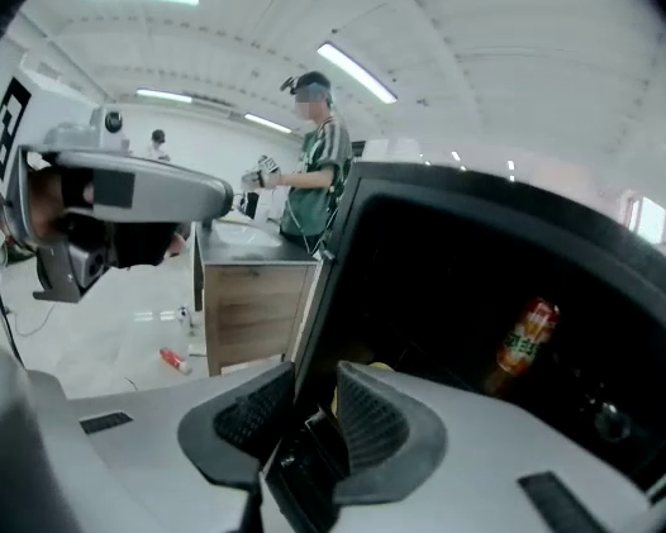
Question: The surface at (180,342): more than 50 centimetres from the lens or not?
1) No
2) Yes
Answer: 2

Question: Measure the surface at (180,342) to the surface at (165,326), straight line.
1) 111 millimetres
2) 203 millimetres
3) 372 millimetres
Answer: 2

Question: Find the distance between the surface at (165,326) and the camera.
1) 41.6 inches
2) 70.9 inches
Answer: 1

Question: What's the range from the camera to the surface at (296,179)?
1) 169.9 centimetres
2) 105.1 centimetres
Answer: 2

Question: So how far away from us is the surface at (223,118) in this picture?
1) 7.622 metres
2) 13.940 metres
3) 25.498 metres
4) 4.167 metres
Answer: 4

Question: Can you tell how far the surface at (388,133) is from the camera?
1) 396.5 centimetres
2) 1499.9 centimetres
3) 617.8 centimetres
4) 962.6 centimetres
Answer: 1

